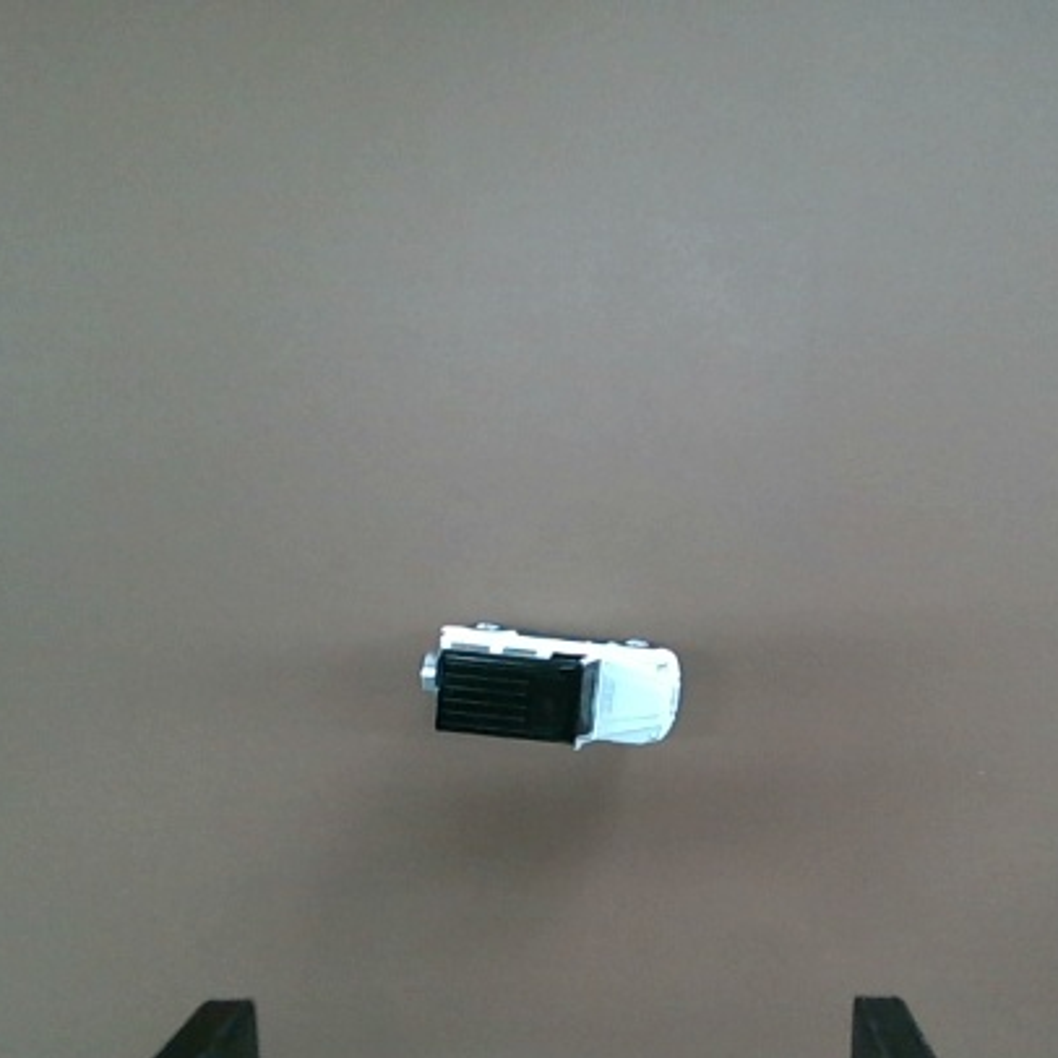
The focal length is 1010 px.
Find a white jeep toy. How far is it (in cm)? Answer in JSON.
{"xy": [504, 684], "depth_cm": 49.9}
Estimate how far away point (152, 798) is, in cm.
56.0
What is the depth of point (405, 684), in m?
0.550
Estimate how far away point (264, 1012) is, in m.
0.585
